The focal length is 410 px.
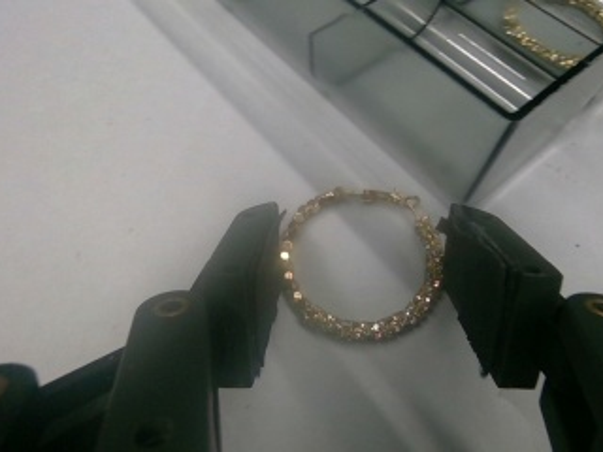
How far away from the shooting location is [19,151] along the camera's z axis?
0.133 m

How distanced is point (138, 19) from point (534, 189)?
15.3 cm

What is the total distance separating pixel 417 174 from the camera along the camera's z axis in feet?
0.395

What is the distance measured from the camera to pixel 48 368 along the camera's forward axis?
10.2cm

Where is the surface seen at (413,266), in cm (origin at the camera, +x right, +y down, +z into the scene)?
(3.0, 1.1, 10.9)

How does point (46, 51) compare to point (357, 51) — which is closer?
point (357, 51)

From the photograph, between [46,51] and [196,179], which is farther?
[46,51]

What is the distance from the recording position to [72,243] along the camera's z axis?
0.385 ft

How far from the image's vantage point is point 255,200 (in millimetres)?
120

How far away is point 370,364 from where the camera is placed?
0.321ft

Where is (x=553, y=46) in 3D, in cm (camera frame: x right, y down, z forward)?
(9.0, -6.5, 14.0)

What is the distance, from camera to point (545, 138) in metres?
0.117

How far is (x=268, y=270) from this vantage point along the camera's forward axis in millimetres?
85

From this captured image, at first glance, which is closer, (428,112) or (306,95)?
(428,112)

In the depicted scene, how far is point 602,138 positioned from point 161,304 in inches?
5.44

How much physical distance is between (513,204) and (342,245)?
52 millimetres

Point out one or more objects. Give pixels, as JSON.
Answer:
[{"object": "gold bracelet", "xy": [360, 262]}]

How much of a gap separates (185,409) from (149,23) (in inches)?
6.02
